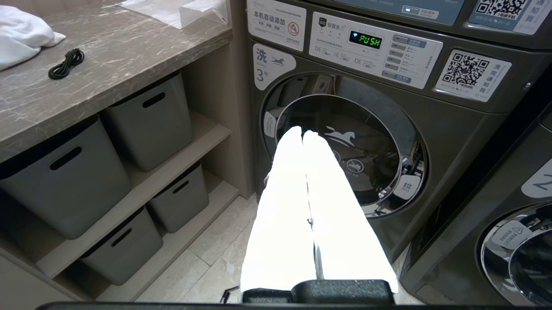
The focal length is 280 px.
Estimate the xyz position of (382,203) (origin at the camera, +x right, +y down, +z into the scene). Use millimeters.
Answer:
(345, 144, 902)

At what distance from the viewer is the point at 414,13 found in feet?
1.725

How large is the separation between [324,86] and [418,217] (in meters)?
0.500

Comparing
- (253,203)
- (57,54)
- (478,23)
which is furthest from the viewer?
(253,203)

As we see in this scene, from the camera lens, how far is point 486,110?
57.3 cm

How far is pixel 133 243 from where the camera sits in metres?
1.041

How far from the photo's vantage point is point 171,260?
120.5cm

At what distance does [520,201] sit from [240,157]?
0.936m

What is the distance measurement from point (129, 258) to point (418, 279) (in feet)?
3.582

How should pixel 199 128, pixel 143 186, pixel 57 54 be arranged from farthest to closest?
1. pixel 199 128
2. pixel 143 186
3. pixel 57 54

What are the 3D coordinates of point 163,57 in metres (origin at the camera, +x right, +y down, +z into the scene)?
(-0.269, -0.243, 0.687)

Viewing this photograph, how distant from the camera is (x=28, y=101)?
1.834 feet

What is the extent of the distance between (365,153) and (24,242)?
40.22 inches

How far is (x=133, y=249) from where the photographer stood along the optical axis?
3.470 ft

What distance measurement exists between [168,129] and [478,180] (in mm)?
916

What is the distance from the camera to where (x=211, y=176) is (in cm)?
150.1

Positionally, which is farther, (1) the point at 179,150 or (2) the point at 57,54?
(1) the point at 179,150

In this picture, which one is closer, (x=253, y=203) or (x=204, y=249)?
(x=204, y=249)

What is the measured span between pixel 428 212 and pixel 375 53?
0.516 metres

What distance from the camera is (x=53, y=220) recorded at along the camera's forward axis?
73.3cm

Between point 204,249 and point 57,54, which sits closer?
point 57,54

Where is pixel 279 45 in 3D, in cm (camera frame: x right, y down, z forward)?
(1.2, -29.6, 74.7)

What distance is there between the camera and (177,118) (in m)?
0.952
